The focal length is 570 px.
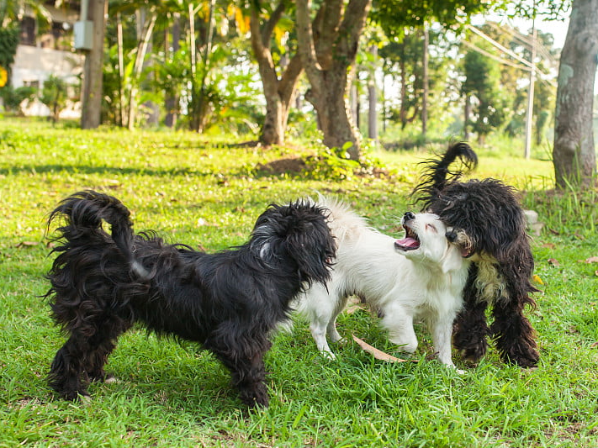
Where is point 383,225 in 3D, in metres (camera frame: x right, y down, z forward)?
(1.05, 0.02, 7.04)

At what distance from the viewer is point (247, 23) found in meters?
16.9

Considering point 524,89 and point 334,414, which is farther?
point 524,89

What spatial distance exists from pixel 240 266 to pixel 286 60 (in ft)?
77.9

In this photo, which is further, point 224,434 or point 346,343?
point 346,343

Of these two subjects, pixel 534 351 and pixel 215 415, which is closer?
pixel 215 415

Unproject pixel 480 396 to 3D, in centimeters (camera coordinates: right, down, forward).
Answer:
(103, 98, 326)

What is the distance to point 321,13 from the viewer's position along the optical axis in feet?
39.7

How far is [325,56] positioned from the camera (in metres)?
11.5

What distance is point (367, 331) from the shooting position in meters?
4.39

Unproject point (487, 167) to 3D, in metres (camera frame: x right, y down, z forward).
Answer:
(5.22, -1.56, 15.88)

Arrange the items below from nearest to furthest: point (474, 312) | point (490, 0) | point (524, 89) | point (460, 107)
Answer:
point (474, 312), point (490, 0), point (460, 107), point (524, 89)

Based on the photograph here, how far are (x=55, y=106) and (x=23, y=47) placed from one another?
2072cm

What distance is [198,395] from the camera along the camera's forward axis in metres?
3.33

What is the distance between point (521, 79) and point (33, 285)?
42738mm

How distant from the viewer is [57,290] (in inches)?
123

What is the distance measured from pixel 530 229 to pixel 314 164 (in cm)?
465

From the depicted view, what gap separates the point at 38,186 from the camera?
928cm

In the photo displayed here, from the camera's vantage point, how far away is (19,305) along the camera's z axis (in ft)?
15.4

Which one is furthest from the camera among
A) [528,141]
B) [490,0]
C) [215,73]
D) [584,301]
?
[528,141]

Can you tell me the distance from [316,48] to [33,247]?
7321 mm

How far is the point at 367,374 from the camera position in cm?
342

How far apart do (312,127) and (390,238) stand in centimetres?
1143
